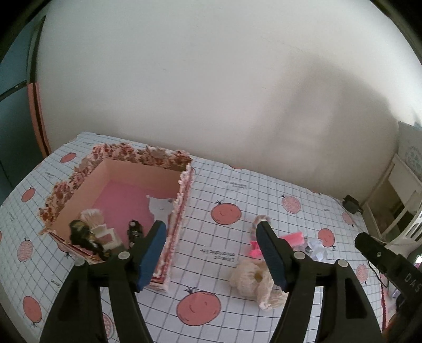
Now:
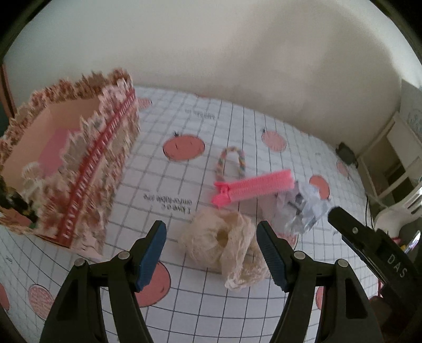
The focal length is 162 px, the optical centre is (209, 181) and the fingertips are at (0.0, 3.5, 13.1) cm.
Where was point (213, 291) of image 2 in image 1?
[249, 312]
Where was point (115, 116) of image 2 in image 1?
[185, 192]
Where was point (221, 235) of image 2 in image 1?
[257, 275]
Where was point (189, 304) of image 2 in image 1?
[232, 321]
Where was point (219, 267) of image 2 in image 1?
[256, 294]
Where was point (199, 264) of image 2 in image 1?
[242, 294]
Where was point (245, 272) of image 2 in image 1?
[271, 299]
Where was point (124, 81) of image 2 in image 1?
[189, 163]
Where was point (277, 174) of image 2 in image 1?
[293, 234]
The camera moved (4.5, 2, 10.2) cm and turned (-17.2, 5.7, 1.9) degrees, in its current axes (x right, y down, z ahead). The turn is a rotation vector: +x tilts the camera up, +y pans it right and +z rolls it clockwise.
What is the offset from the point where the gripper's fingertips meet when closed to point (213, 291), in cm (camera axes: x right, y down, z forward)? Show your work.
Same point in image 1: (249, 312)
Lens distortion: too large to triangulate
Estimated depth ≈ 16.0 cm
Right of the camera ≈ 0.5 cm
Down from the camera ≈ 13.0 cm
From the fingertips = (right, down, depth) − fingertips = (0.5, 13.0, 16.0) − (0.0, 3.5, 13.1) = (0.5, 9.5, 2.9) cm
Would closing now pinch that exact spot? no
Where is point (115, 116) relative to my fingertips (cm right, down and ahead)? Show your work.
Same point in image 1: (185, 192)
Lens distortion: too large to triangulate
Estimated depth ≈ 16.0 cm
Right of the camera ≈ -11.4 cm
Down from the camera ≈ -7.8 cm
From the fingertips = (right, down, depth) − fingertips = (-11.4, -7.8, 16.0) − (0.0, 3.5, 13.1) = (-11.4, -11.3, 2.9) cm
Would closing now pinch that exact spot? no
